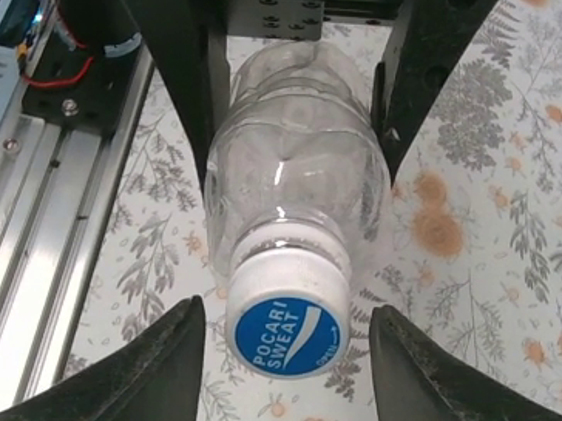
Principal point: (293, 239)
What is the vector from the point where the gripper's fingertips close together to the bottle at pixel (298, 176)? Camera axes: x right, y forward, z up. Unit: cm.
(0.3, 1.8, 3.7)
